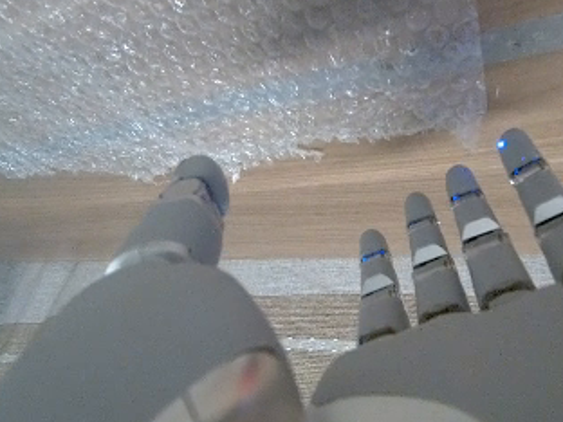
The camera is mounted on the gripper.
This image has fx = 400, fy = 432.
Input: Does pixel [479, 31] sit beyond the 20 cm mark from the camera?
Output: Nope.
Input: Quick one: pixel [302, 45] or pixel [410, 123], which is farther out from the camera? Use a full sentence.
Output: Between pixel [410, 123] and pixel [302, 45], the more distant from the lens is pixel [410, 123].
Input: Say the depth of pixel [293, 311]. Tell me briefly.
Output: Along the camera's viewing axis, pixel [293, 311] is 49.2 cm out.
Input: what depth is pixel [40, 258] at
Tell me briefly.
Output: The camera sees pixel [40, 258] at a depth of 76.0 cm.
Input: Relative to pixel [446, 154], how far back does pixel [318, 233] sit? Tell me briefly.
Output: Depth-wise, pixel [318, 233] exceeds pixel [446, 154] by 17.2 cm.
